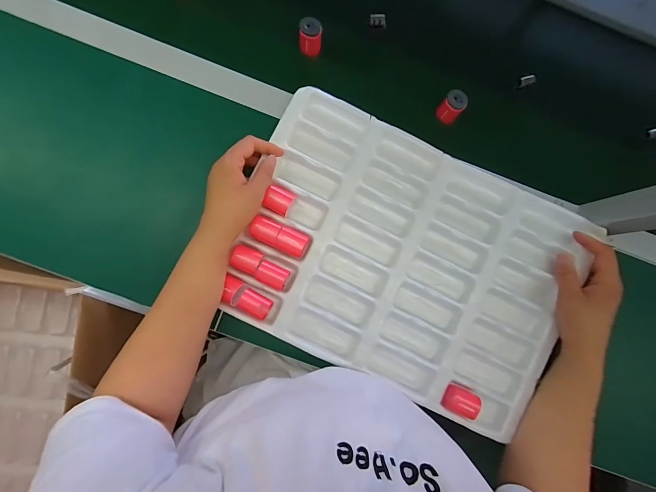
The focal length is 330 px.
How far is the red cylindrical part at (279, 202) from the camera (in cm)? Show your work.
Endpoints: (265, 192), (291, 205)
True size ~ 3.8 cm
Size in the image = sqrt((291 - 265)**2 + (205 - 192)**2) = 29 px
Depth = focal length * true size / size in the image = 330 * 3.8 / 29 = 43.2 cm
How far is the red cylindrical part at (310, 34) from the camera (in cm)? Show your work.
Endpoints: (311, 17), (309, 57)
True size ~ 5.6 cm
Size in the image = sqrt((311 - 309)**2 + (57 - 17)**2) = 40 px
Depth = focal length * true size / size in the image = 330 * 5.6 / 40 = 46.2 cm
